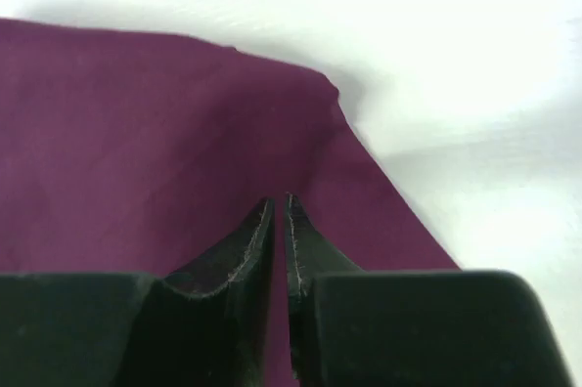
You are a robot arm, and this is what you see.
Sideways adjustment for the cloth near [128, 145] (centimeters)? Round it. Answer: 7 left
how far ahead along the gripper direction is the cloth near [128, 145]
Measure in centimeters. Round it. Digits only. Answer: 4
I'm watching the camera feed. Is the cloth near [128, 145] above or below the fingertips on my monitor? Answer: above
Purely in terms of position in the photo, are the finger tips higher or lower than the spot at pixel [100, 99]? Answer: lower
